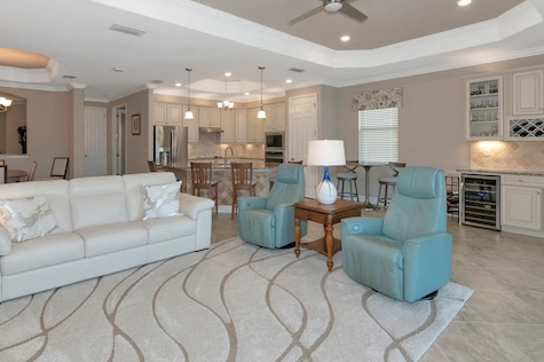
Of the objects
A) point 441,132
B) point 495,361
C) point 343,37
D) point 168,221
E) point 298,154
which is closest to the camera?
point 495,361

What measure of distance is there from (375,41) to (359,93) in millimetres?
1745

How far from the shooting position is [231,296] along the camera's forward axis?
9.52 ft

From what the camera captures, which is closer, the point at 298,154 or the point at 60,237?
the point at 60,237

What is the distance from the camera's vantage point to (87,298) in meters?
2.80

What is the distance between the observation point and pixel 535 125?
16.4ft

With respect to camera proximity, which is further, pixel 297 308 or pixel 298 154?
pixel 298 154

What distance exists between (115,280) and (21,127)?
8.48m

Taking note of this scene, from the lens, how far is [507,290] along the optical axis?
3.17 meters

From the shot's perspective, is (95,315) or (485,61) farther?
(485,61)

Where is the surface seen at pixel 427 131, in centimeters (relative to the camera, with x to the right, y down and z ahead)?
(288, -95, 632)

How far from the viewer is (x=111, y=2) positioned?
3.22m

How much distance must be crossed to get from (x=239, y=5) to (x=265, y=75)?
2.61 m

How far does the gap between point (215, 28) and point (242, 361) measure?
369cm

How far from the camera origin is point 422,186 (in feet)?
10.3

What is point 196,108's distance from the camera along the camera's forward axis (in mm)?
8935

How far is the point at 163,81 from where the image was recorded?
7.07 meters

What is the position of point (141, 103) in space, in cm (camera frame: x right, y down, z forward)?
(-315, -187, 774)

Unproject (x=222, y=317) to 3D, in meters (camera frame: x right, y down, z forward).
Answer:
(-0.37, 1.01, 2.55)

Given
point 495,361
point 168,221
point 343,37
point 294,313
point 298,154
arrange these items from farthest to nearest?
point 298,154 → point 343,37 → point 168,221 → point 294,313 → point 495,361

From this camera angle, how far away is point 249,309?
2.68 metres

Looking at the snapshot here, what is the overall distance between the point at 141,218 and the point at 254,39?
2.85m

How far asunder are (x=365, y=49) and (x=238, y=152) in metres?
5.20
